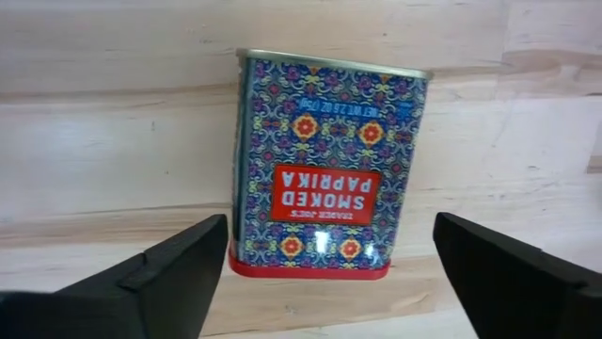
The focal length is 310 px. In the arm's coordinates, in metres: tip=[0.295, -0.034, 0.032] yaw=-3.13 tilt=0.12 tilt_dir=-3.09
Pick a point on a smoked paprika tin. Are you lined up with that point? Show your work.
Smoked paprika tin: at (324, 164)
Where the gripper would land: (327, 214)
Offset right in the image ~ -0.001 m
Offset up in the image ~ 0.020 m
Image right, in the arm's axes = (cos(yaw), sin(yaw)) = (cos(-3.13), sin(-3.13)) = (-1.000, -0.012)
Image up, in the arm's axes = (-sin(yaw), cos(yaw)) = (0.012, -1.000)
Move = offset right * image right + offset up * image up = -0.001 * (-1.000, -0.012) + 0.020 * (0.012, -1.000) = (0.001, -0.020) m
New position = tip + move = (0.295, -0.034) + (0.001, -0.020) = (0.296, -0.054) m
Distance to move = sqrt(0.001**2 + (-0.020)**2) = 0.02002 m
Lined up (within 0.02 m)? 0.02002 >= 0.02, so no
